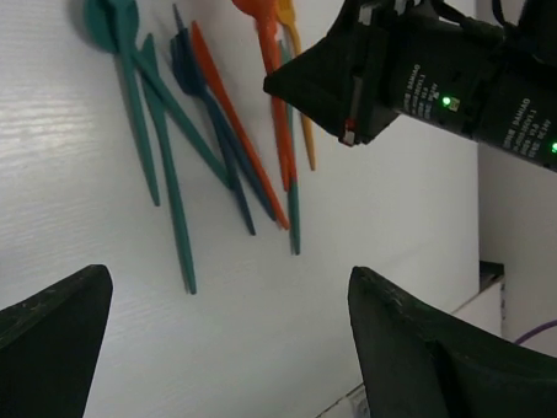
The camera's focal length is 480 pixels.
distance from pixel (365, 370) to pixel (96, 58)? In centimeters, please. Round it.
26
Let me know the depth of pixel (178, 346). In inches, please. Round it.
14
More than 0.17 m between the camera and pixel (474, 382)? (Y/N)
N
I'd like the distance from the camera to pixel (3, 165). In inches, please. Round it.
10
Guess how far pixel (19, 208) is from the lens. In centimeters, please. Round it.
27
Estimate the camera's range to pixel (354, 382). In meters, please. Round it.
0.53
